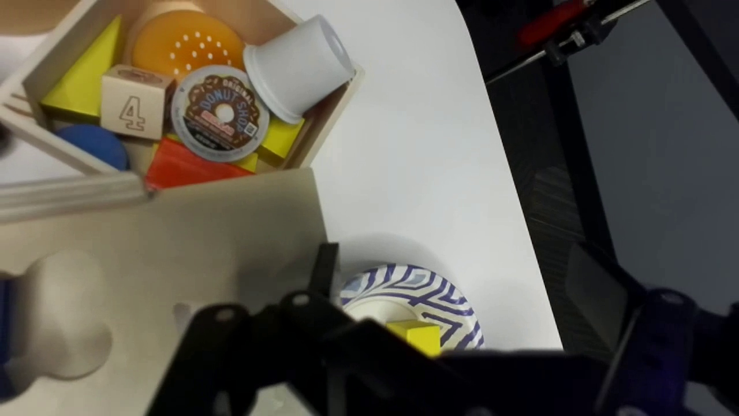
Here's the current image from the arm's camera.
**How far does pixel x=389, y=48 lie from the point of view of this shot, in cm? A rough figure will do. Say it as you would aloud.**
thirty-five centimetres

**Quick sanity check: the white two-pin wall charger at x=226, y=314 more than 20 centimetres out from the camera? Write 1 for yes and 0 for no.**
white two-pin wall charger not found

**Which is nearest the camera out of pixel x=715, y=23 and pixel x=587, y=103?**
pixel x=715, y=23

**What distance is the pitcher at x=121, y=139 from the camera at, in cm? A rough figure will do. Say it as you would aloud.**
not in frame

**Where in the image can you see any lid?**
x=172, y=248

